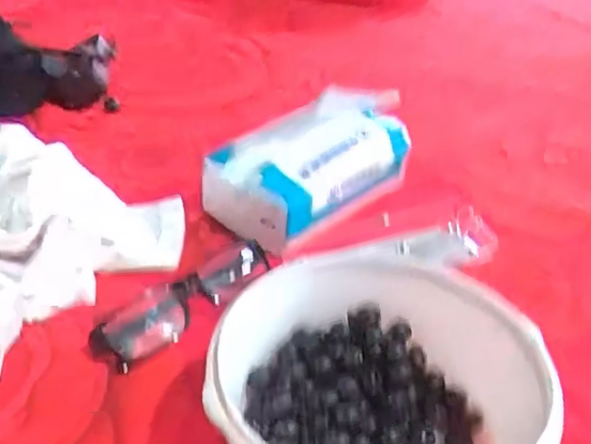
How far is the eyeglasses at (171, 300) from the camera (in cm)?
42.6
